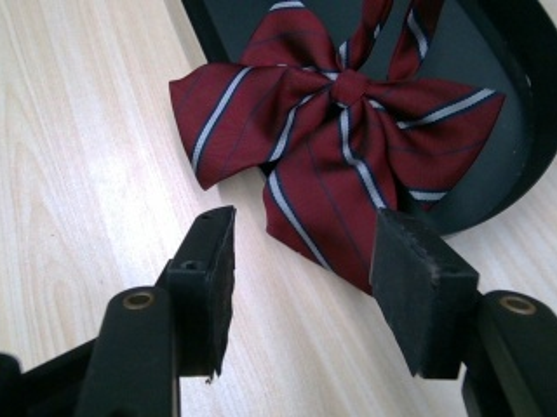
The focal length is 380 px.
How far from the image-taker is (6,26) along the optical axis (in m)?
0.26

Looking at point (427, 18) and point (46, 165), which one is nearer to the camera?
point (427, 18)

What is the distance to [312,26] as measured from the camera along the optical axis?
186 millimetres

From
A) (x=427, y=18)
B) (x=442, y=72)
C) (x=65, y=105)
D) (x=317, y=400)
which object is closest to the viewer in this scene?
(x=427, y=18)

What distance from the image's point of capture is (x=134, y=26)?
24.4 centimetres

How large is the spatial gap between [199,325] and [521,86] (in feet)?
0.70

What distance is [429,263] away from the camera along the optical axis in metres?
0.07

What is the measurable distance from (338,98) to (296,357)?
12.8 centimetres

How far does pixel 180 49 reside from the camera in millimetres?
236

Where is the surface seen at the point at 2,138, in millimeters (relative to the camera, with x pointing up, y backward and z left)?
(45, -235, 176)

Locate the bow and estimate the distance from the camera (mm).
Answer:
(335, 148), 176 mm

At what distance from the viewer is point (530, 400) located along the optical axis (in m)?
0.05

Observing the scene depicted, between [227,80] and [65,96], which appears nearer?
[227,80]

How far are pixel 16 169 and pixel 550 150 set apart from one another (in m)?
0.29

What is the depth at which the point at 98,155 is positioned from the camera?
22.4cm

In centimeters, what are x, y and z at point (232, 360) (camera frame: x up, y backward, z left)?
(-7.6, -18.8, 2.3)

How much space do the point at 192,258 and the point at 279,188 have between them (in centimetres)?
10.1

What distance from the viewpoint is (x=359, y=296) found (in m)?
0.19
